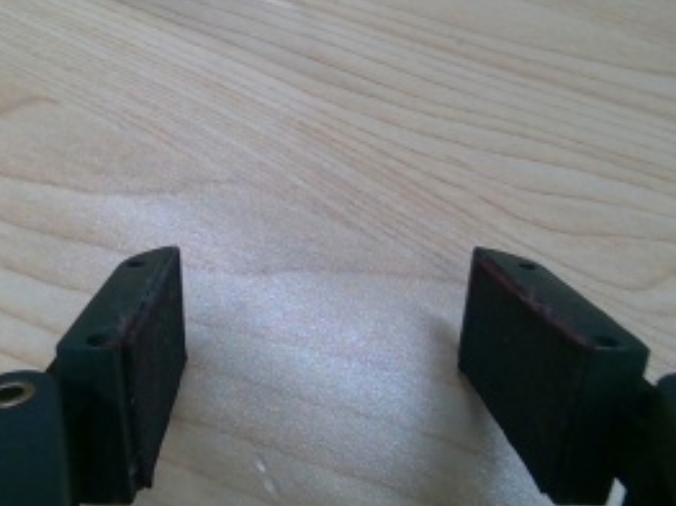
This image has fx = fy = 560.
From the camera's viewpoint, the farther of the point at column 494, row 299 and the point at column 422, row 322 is the point at column 422, row 322.
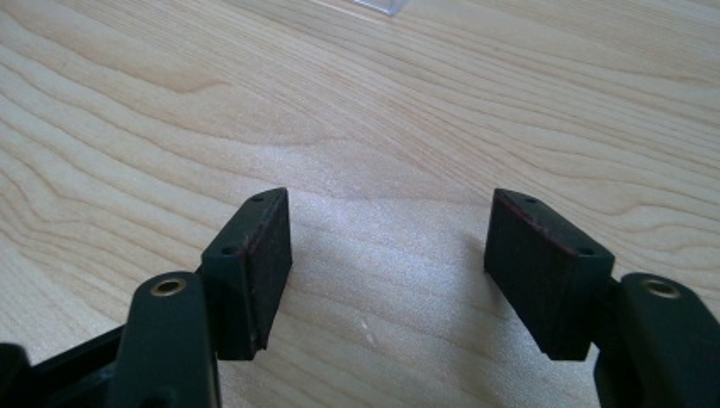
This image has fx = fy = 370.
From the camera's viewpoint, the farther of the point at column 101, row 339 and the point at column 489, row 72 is the point at column 489, row 72.
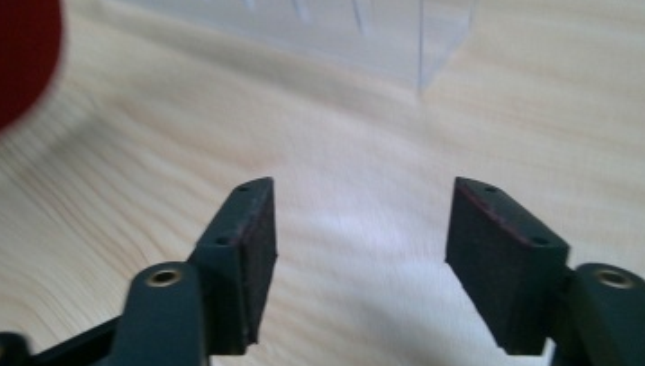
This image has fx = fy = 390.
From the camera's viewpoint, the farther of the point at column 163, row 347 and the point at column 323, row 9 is the point at column 323, row 9.
